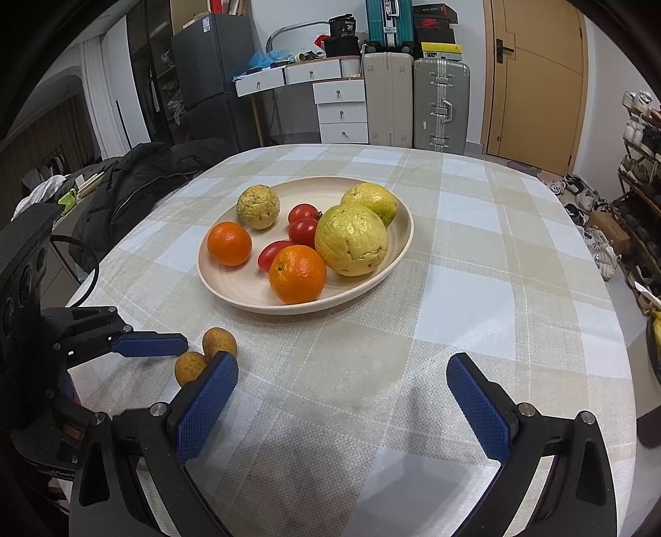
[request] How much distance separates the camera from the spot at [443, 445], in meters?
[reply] 0.110 m
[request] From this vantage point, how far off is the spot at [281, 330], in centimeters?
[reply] 17.2 cm
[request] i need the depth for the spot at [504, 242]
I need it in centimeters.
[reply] 21.9 cm
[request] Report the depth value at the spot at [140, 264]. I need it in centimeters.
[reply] 25.5 cm
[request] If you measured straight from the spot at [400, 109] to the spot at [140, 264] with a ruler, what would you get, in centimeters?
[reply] 166.3 cm
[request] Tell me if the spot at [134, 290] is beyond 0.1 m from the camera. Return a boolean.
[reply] true
